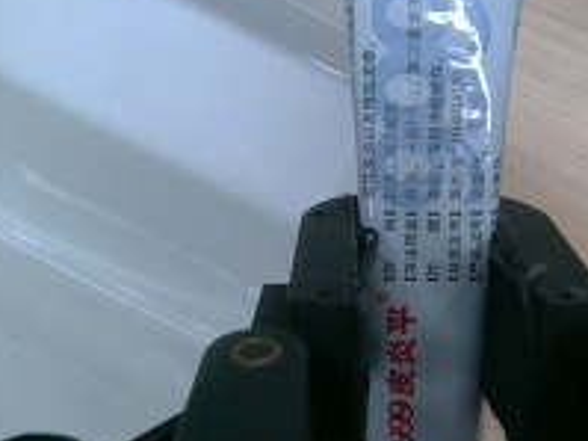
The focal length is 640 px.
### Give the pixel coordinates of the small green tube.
not in the image

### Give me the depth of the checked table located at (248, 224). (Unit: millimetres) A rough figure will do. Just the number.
not visible

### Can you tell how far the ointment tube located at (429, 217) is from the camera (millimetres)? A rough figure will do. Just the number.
87

